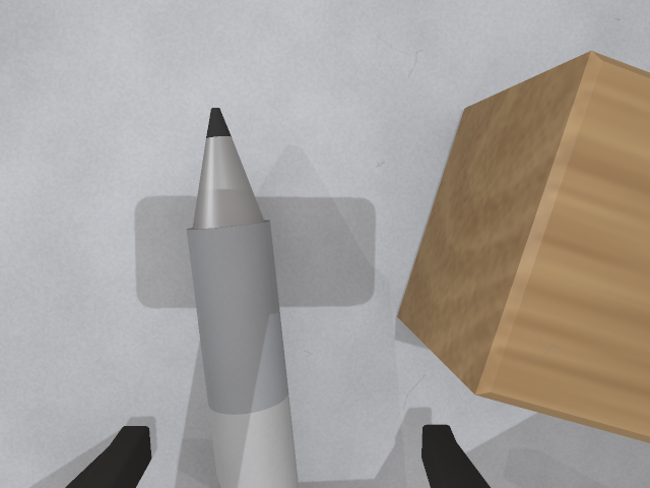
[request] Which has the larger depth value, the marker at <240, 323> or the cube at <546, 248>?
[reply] the marker
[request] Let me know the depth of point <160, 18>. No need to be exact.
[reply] approx. 0.12 m
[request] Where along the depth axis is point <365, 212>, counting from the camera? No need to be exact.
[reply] approx. 0.13 m
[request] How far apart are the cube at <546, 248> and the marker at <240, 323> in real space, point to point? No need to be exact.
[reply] approx. 0.06 m
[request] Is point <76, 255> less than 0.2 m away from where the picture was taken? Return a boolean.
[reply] true
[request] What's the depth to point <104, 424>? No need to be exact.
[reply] approx. 0.13 m
